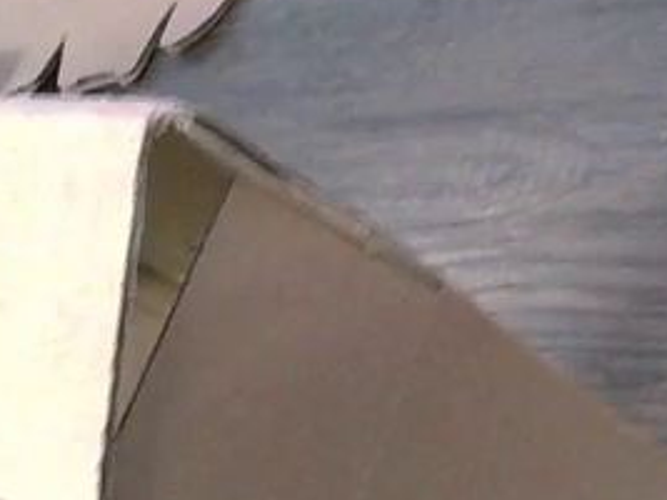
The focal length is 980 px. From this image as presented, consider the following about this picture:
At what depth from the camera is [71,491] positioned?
0.116 meters

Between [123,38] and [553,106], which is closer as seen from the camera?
[553,106]

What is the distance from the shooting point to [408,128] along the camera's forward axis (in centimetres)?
42.1

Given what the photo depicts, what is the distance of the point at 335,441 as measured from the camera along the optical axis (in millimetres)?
140

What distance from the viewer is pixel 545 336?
0.339m

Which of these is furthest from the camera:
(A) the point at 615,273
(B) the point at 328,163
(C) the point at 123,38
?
(C) the point at 123,38

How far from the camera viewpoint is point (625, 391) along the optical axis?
1.024 ft

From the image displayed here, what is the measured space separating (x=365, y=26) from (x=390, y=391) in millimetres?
341

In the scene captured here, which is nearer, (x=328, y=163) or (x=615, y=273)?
(x=615, y=273)

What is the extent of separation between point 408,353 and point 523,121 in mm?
251

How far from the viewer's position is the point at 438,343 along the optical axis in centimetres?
15.4

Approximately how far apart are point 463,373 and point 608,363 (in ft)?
0.577

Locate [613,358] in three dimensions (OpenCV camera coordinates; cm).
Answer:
(9.4, 3.6, 31.9)

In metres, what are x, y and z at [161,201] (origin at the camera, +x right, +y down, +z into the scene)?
(-0.020, -0.006, 0.117)

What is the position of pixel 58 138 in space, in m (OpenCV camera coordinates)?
(-0.032, -0.013, 0.121)

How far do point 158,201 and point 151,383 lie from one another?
21 mm

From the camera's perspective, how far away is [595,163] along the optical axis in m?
0.353

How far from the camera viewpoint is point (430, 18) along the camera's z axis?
0.438 m

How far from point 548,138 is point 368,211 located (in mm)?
85

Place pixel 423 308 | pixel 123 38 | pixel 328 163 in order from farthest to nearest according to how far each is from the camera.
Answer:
pixel 123 38 → pixel 328 163 → pixel 423 308

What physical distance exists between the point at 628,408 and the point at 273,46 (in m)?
0.277

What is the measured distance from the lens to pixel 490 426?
168 millimetres
